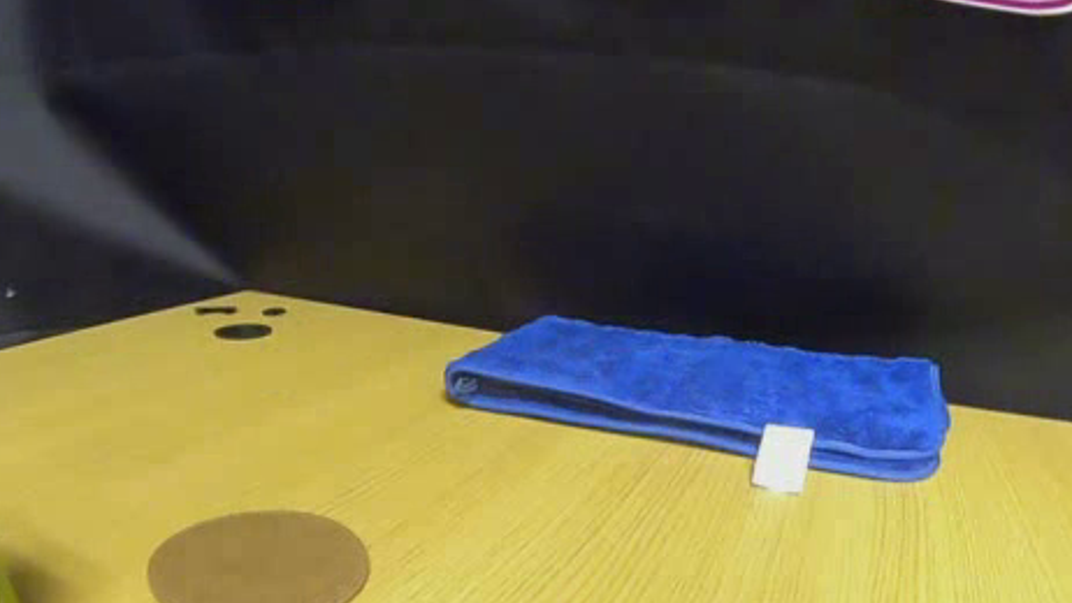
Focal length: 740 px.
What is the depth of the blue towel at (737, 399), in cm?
55.8
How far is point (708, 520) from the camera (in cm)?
38.8
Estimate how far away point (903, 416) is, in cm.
51.8
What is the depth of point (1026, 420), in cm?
59.1
